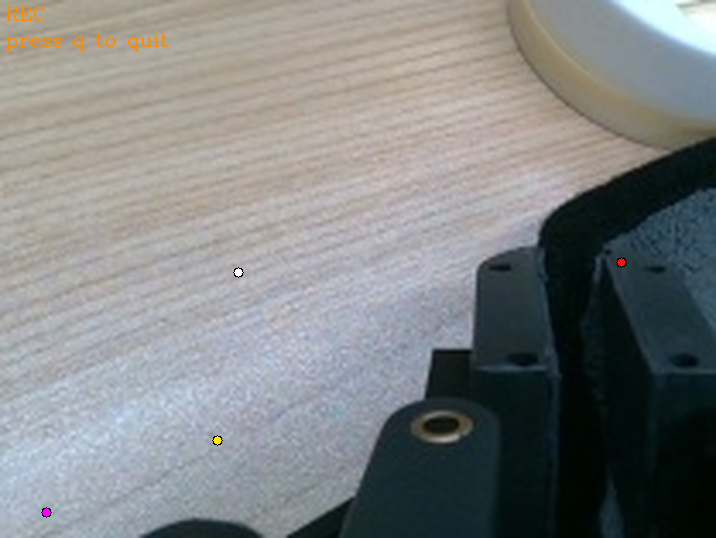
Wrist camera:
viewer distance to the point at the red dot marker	9.4 cm
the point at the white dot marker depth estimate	11.7 cm
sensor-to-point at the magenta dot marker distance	9.7 cm
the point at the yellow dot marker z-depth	10.3 cm
